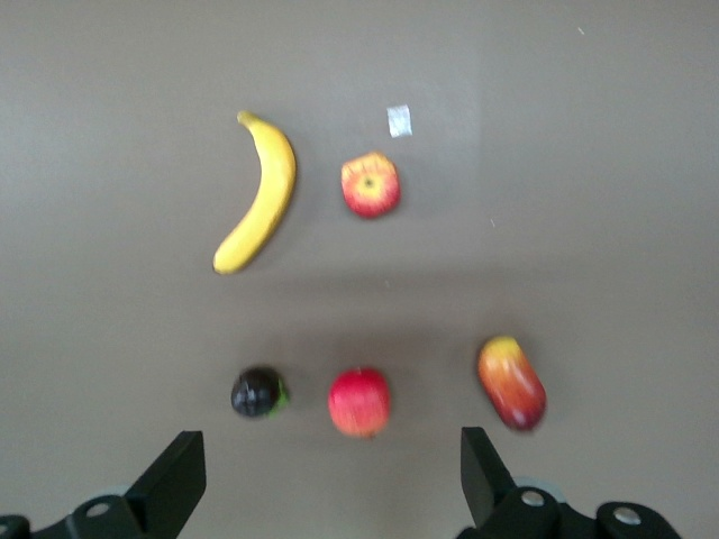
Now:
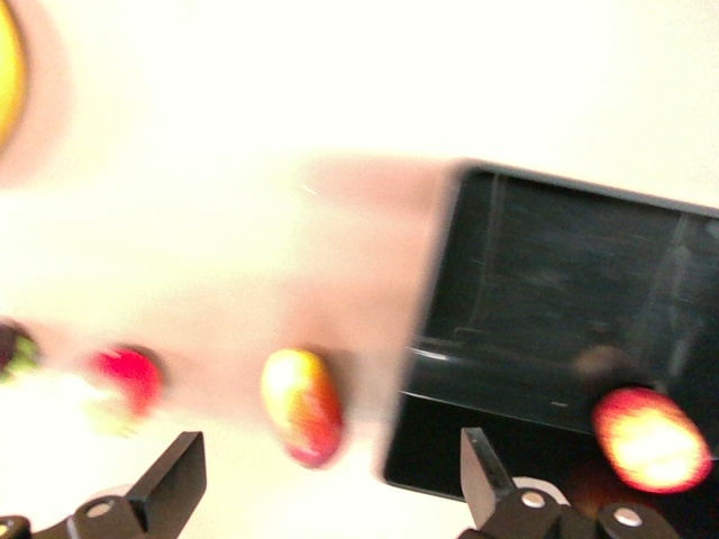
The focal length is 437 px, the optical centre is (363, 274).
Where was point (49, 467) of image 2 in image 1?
[278, 498]
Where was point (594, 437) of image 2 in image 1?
out of view
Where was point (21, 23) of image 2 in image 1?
[297, 150]
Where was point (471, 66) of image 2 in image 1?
[593, 130]
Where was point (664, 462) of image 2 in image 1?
out of view
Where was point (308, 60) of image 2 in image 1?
[489, 142]
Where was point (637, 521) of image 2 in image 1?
on the gripper
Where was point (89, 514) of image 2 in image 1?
on the gripper
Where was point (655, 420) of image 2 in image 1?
out of view
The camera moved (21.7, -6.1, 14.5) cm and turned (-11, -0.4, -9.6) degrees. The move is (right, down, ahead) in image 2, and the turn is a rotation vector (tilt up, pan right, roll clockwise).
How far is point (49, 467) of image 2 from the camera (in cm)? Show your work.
Same point in image 1: (278, 498)
Lens distortion: small
Corrected for the turn = (278, 498) rotated by (11, 0.4, 9.6) degrees = (260, 385)
Disparity in x = 260 - 49 = 211 px
Pixels from centre = 260 - 363 = -103 px
Depth = (focal length * move right - pixels from centre * move ahead) / disparity = (437 * 21.7 - (-103) * 14.5) / 211 = (9482.9 - (-1493.5)) / 211 = 10976.4 / 211 = 52.0 cm
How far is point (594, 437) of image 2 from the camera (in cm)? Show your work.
Same point in image 1: out of view, so can't triangulate
Estimated depth ~ 39.9 cm
